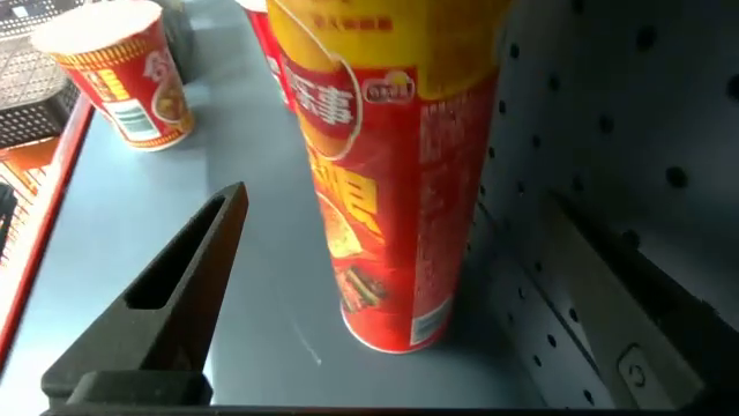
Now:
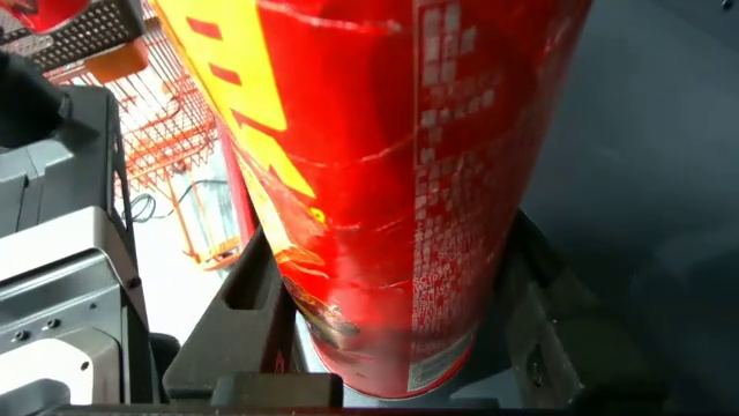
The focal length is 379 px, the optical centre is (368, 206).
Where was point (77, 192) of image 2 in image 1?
out of view
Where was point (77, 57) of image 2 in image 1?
[4, 145]
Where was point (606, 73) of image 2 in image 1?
hidden
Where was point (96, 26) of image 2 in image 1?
[23, 122]
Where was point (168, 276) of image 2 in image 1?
hidden
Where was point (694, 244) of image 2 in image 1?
out of view
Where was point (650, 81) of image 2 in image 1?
hidden
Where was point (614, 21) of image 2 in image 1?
hidden
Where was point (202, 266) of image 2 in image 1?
hidden
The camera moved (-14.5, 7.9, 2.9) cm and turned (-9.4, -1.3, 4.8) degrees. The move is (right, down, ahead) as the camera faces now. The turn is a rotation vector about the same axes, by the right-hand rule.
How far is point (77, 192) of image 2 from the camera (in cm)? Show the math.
Match in image 1: out of view, so can't triangulate
Depth by eye ≈ 37.7 cm
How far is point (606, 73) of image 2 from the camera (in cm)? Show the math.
Match in image 1: hidden, so can't triangulate
Depth by eye ≈ 24.4 cm
